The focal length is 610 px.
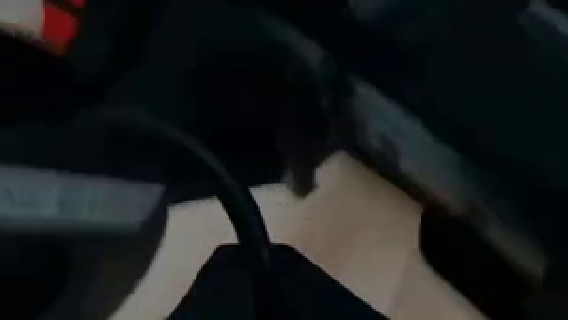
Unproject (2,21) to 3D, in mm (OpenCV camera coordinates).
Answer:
(-237, -117, 489)

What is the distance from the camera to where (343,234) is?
49.8cm

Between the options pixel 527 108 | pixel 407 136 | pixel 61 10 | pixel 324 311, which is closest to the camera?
pixel 324 311

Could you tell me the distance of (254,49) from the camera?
0.406ft

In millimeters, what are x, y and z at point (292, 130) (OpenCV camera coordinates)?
(1, -6, 140)

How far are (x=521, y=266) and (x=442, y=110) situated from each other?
1.18 inches

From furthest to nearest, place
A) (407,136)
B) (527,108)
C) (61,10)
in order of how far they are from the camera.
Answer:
(61,10)
(407,136)
(527,108)

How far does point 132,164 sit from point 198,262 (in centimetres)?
29.2

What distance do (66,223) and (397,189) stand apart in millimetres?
501

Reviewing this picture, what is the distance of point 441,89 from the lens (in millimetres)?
112

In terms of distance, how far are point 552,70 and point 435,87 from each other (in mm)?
20

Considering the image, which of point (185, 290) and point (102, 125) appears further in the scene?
point (185, 290)

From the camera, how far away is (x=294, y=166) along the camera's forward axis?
151 millimetres

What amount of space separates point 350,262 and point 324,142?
13.74 inches

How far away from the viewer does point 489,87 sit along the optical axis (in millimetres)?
104

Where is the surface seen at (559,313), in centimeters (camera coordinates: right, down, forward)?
(4.6, 2.6, 11.0)

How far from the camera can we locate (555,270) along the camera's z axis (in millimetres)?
102

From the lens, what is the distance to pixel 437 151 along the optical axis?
114 millimetres

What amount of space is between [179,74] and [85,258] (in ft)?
0.140

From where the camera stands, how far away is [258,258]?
0.097 m

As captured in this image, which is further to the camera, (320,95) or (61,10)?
(61,10)

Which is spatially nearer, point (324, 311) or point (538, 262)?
point (324, 311)

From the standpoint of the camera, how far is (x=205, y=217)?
43.8 cm
